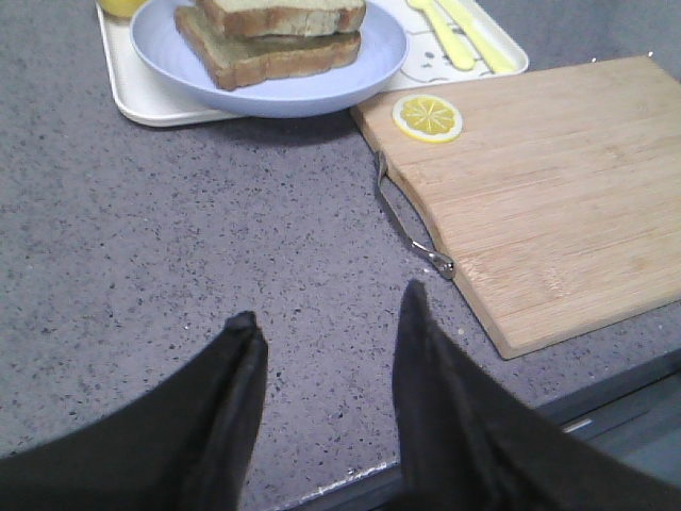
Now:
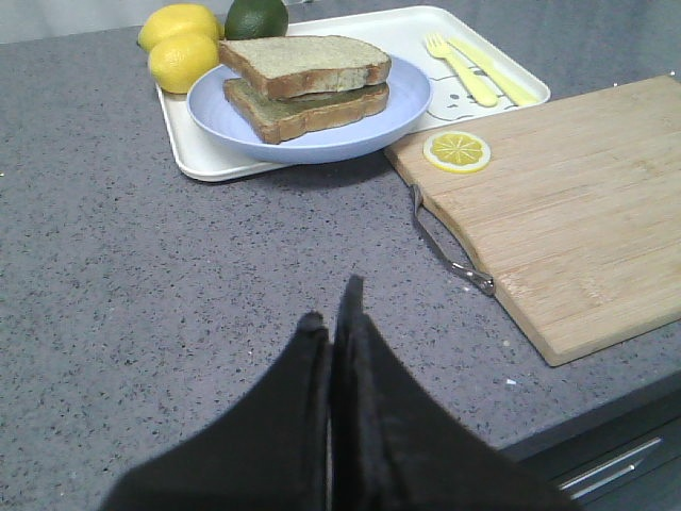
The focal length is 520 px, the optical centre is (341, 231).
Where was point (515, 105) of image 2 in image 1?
[491, 72]
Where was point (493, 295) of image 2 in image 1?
[451, 279]
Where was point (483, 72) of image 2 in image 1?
[461, 31]
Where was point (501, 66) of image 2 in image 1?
[480, 26]
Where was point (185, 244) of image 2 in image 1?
[120, 197]
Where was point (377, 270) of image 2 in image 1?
[332, 244]
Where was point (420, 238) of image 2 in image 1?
[381, 212]
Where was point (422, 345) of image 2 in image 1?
[374, 329]
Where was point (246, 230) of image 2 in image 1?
[191, 186]
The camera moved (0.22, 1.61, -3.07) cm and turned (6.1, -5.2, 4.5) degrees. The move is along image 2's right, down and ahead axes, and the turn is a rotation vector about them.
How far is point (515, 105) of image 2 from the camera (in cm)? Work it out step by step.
In image 1: (491, 72)
Lens distortion: small
Corrected for the turn = (491, 72) rotated by (-6.1, 5.2, -4.5) degrees = (528, 114)
Shift in x = 528 - 515 = 13 px
Pixels from centre = 528 - 341 = 187 px
Depth = (focal length × move right - pixels from centre × move ahead) / shift = (520 × 0.22 - 187 × (-3.07)) / 13 = (114.4 - (-574.09)) / 13 = 688.49 / 13 = 53.0 cm
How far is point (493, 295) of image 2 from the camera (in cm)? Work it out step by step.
In image 1: (451, 279)
Lens distortion: small
Corrected for the turn = (451, 279) rotated by (-6.1, 5.2, -4.5) degrees = (509, 326)
Shift in y = 326 - 295 = 31 px
Pixels from centre = 326 - 231 = 95 px
Depth = (focal length × move down - pixels from centre × move ahead) / shift = (520 × 1.61 - 95 × (-3.07)) / 31 = (837.2 - (-291.65)) / 31 = 1128.85 / 31 = 36.4 cm
